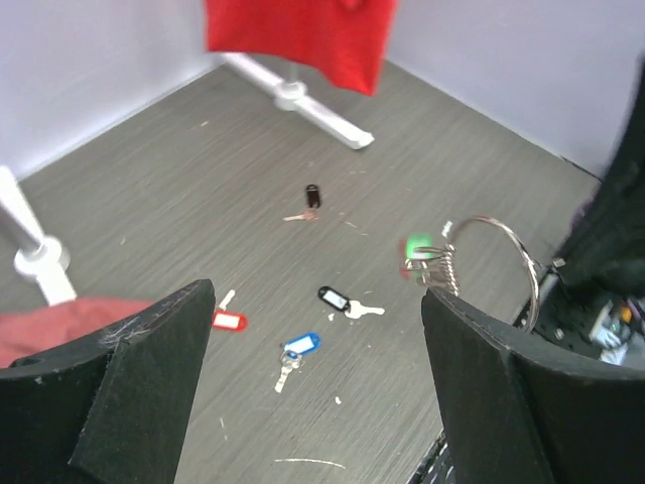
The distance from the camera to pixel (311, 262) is 57.3 cm.
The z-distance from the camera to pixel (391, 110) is 75.0 cm.
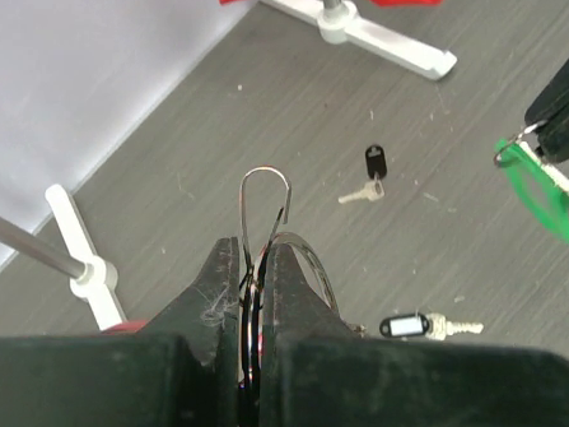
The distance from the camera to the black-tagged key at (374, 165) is 58.5 cm.
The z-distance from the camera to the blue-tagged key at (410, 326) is 49.6 cm.
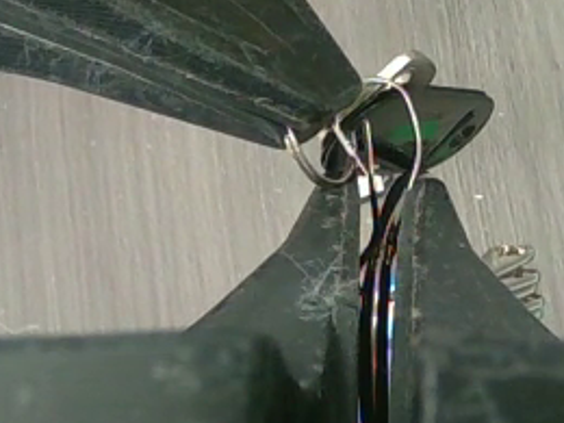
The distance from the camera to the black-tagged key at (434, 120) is 13.3 cm.
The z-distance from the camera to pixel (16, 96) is 71.8 cm.
